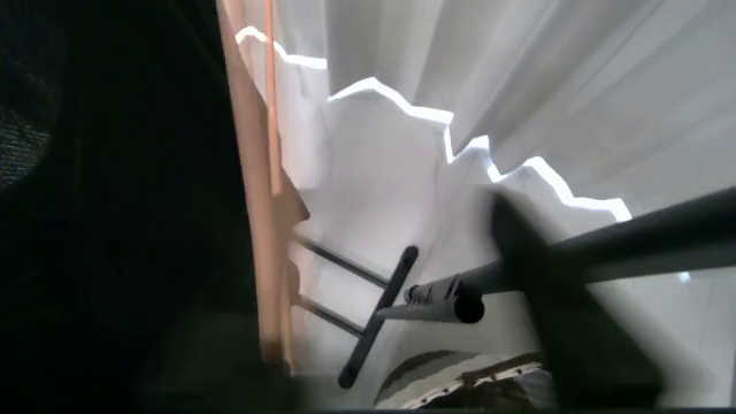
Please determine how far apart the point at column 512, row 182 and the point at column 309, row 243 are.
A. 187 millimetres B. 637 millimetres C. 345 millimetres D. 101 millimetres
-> B
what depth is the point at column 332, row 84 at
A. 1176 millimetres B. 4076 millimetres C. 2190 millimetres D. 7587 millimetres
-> A
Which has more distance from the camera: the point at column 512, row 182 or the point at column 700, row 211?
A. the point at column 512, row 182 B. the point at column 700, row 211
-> A
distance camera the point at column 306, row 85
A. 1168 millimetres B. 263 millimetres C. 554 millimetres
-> A
